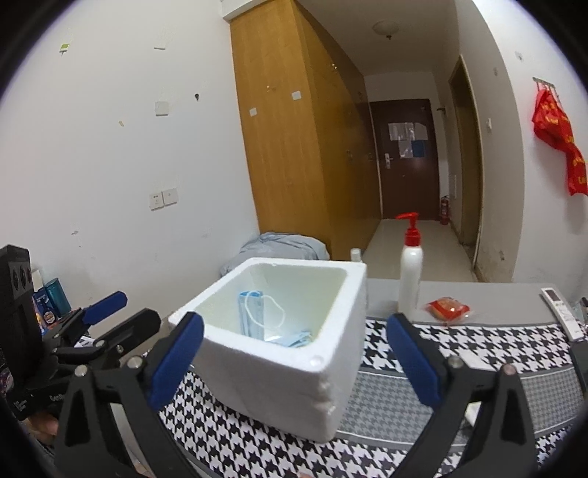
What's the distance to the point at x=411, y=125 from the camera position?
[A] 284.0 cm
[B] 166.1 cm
A
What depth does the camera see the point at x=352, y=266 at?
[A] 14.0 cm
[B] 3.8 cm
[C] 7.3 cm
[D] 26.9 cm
D
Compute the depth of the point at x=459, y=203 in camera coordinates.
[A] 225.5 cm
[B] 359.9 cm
A
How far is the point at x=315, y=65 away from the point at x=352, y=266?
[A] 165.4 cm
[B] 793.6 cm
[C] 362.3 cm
A
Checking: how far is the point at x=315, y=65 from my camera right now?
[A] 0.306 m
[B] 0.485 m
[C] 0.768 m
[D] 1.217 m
D
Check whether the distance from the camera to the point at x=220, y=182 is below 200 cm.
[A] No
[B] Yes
B
